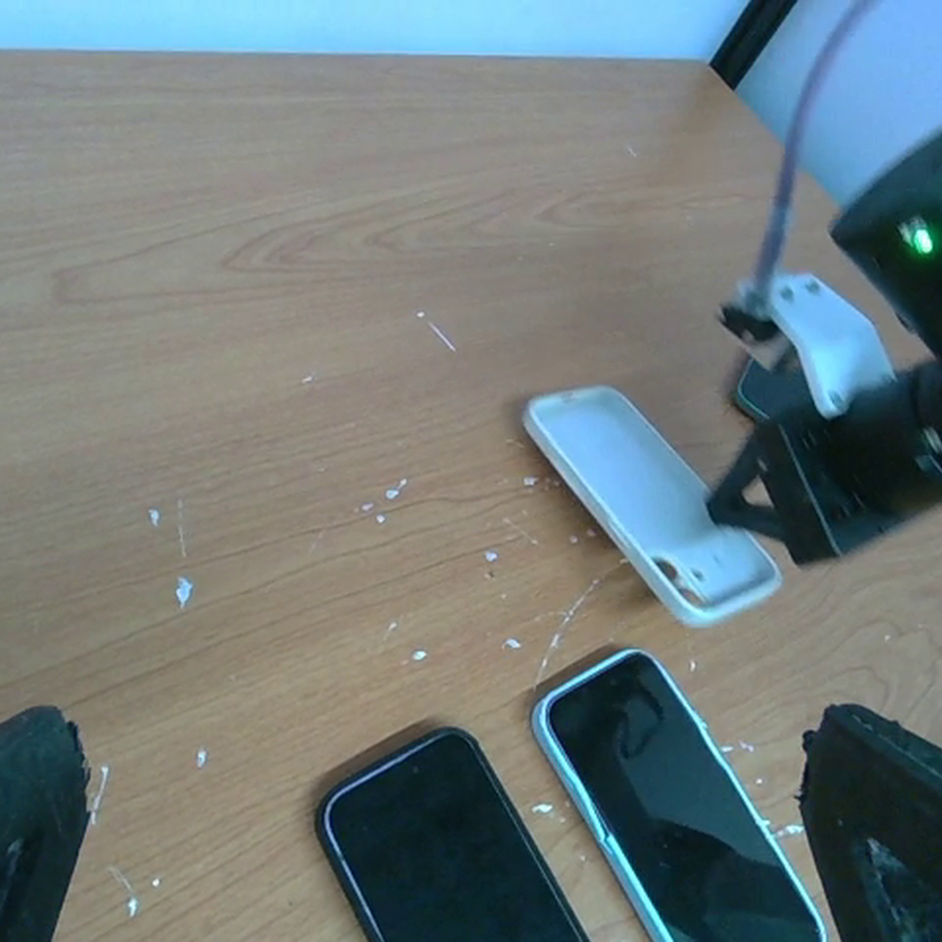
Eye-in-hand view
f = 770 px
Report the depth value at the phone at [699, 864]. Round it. 0.33m
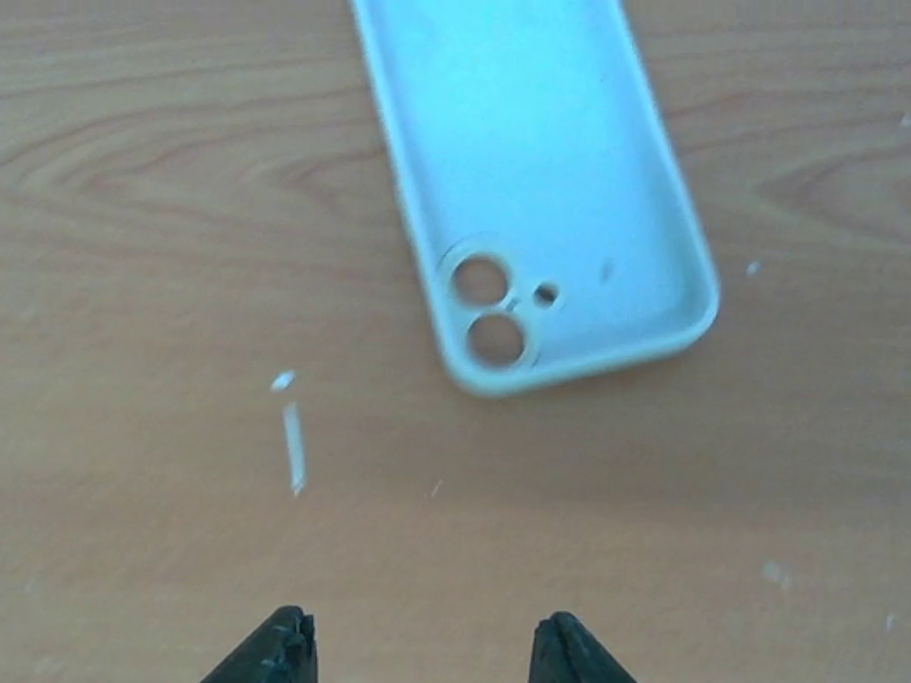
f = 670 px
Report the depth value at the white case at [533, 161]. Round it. 0.19m
